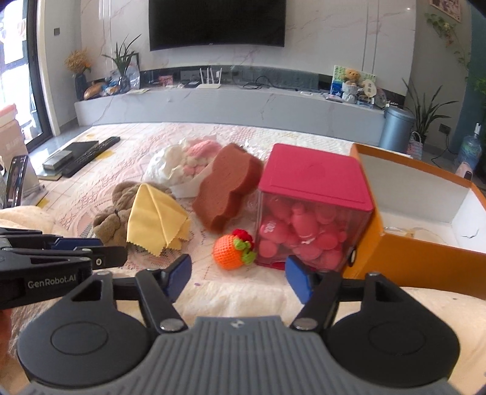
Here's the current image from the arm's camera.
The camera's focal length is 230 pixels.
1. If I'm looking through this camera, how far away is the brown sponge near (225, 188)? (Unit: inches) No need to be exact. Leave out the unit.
12
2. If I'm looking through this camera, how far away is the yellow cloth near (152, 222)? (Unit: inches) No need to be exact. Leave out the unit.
11
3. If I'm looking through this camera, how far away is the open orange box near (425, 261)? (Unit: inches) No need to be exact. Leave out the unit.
7
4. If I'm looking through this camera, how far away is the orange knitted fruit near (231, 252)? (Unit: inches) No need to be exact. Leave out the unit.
10
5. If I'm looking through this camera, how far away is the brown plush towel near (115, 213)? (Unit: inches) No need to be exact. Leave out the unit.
12
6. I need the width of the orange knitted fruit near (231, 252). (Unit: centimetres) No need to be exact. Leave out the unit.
5
